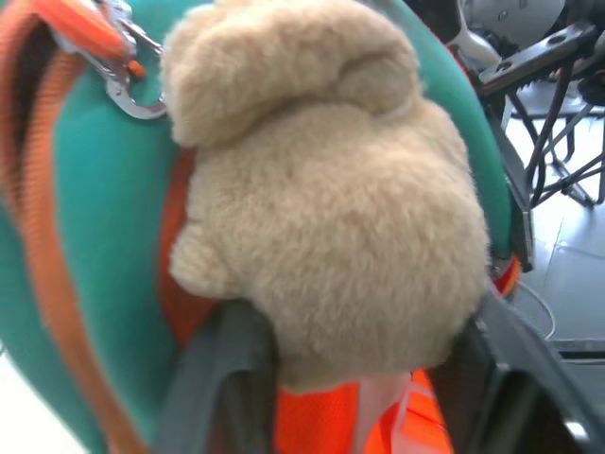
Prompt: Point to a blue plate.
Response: This photo doesn't show any blue plate.

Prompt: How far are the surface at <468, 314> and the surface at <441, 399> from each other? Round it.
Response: 2 centimetres

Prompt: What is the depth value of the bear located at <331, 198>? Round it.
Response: That's 6 centimetres.

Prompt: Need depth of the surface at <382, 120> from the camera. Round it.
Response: The surface at <382, 120> sits about 7 centimetres away.

